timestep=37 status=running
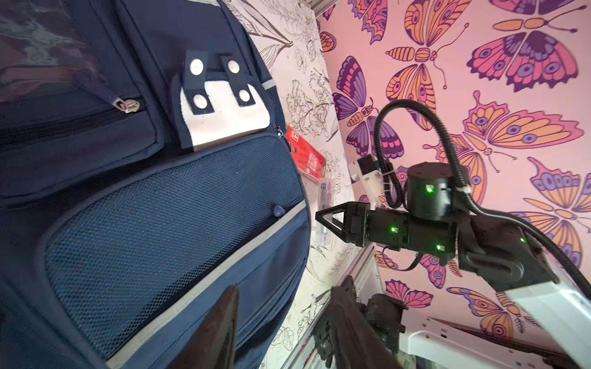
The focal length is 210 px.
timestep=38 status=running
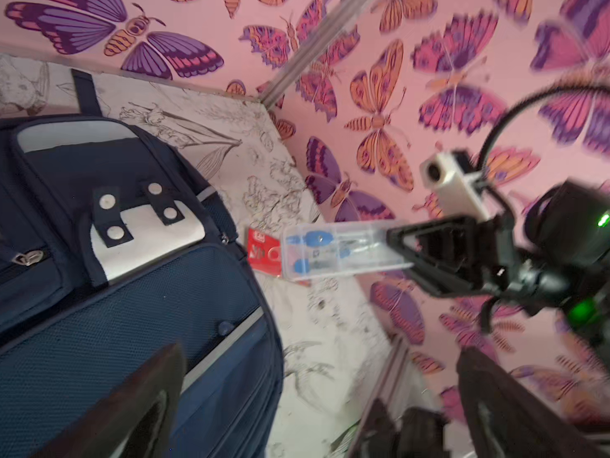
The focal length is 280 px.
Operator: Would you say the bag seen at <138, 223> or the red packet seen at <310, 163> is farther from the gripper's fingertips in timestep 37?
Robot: The red packet
